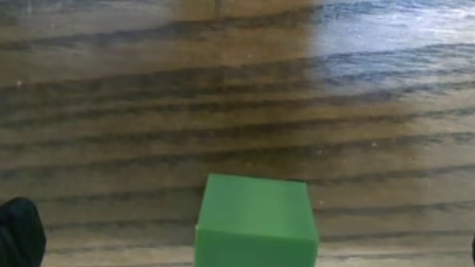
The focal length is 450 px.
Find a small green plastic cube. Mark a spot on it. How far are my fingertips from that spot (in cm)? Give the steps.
Where the fingertips would meet: at (258, 227), depth ≈ 9.9 cm
Small green plastic cube: at (256, 240), depth ≈ 9.5 cm
Forward = object depth − fingertip depth = 9.5 − 9.9 = -0.4 cm
Right of the fingertips ≈ 0.0 cm
Down from the fingertips ≈ 0.1 cm
Total distance = √(forward² + right² + down²) = √((-0.4)² + 0.0² + 0.1²) = 0.4 cm
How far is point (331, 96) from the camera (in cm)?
11.4
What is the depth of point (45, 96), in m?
0.113
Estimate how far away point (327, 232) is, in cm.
12.3
